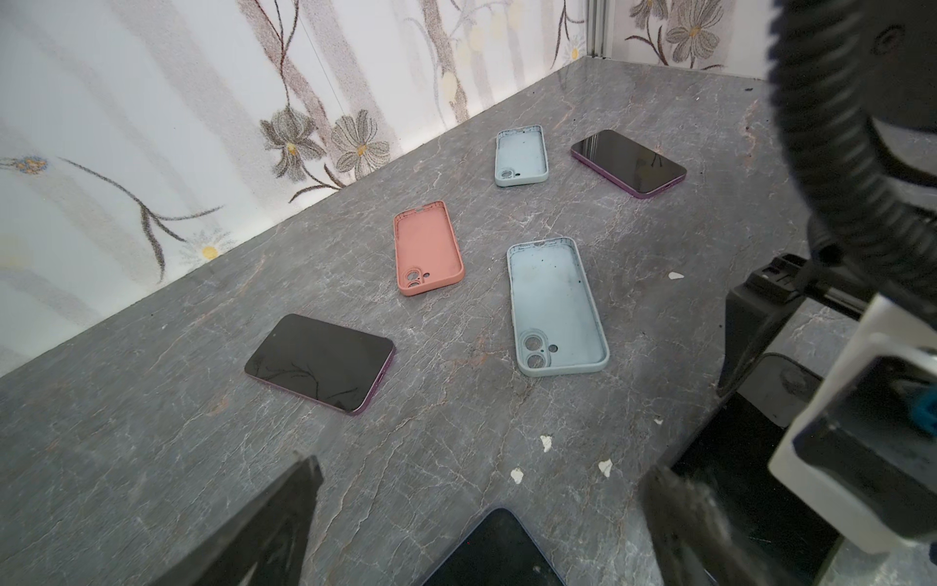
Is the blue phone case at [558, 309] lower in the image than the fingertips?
No.
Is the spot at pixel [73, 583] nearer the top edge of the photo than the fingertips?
No.
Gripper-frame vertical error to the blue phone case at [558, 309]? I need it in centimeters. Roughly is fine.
Down 7cm.
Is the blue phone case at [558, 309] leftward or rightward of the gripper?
Right.
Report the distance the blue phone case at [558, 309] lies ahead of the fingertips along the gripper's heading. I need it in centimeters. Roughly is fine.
20cm.
